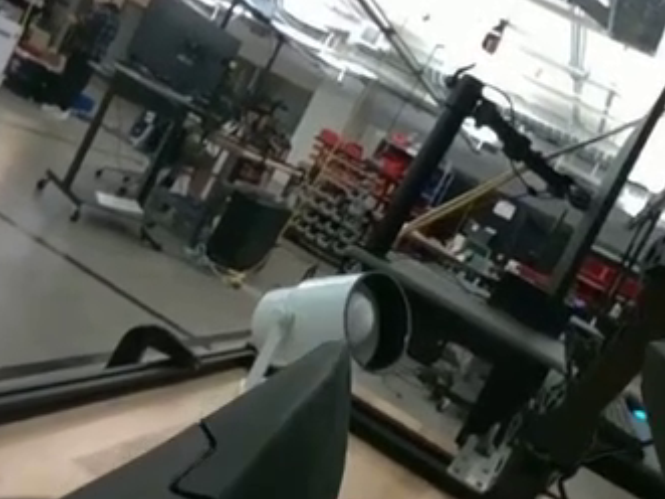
**Question:** Pick the nearer of the point at column 33, row 57 and the point at column 141, row 308. Answer in a sentence.
**Answer:** The point at column 141, row 308 is in front.

**Question:** Checking: how far is the point at column 131, row 272 from my camera right now? Answer in a sentence.
**Answer:** Its depth is about 3.70 m.

**Question:** Is the point at column 91, row 236 out past 7 m from the camera?
**Answer:** No

**Question:** Let me know the depth of the point at column 189, row 320. Answer in a sentence.
**Answer:** It's roughly 3.39 m from the lens.

